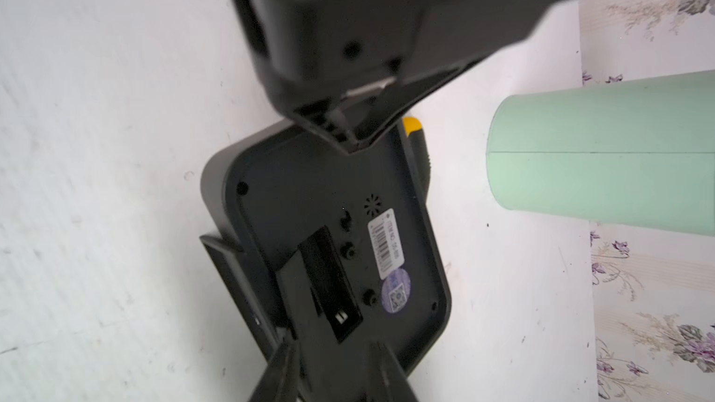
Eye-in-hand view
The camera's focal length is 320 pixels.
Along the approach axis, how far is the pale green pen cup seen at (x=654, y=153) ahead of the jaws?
12.5cm.

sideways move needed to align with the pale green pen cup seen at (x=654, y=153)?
20.6cm right.

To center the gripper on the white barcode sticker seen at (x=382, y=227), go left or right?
Right.

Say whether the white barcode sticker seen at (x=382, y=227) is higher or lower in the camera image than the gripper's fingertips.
Higher.

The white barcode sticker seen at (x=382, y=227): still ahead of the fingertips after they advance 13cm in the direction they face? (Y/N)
N.

